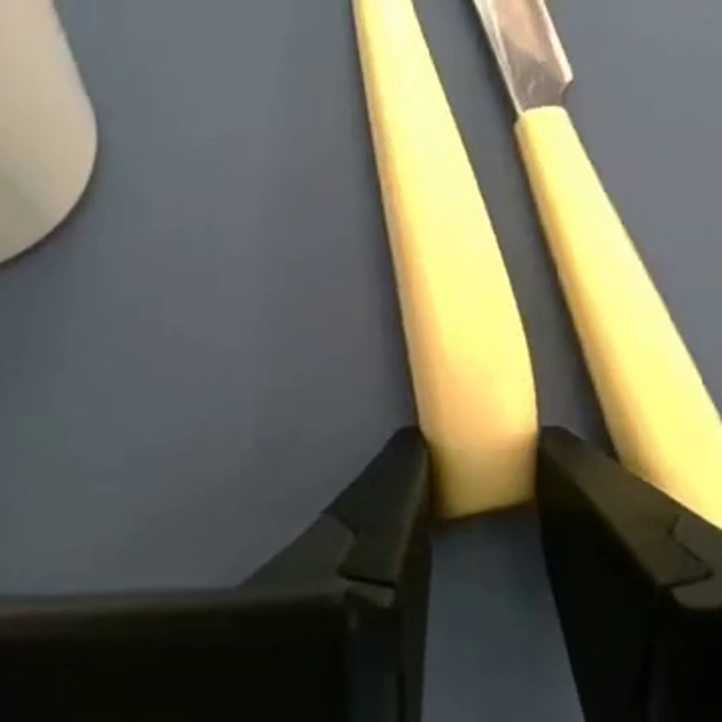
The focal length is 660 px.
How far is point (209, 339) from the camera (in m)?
0.11
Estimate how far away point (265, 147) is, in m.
0.12
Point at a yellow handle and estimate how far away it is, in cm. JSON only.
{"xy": [674, 444], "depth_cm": 10.1}
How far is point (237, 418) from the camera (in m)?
0.11
